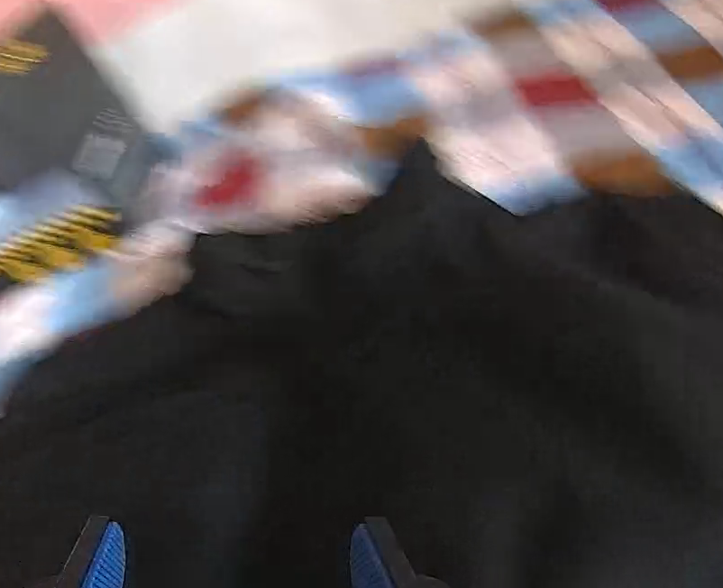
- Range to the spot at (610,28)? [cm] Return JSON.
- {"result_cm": 50.0}
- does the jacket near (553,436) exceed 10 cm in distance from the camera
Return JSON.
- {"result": true}
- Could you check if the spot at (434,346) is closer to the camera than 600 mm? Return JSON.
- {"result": true}
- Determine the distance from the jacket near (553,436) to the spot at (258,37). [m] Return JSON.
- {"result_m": 0.564}
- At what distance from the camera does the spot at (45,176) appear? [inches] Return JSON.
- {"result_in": 18.3}
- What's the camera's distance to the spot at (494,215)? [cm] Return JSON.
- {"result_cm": 28.6}
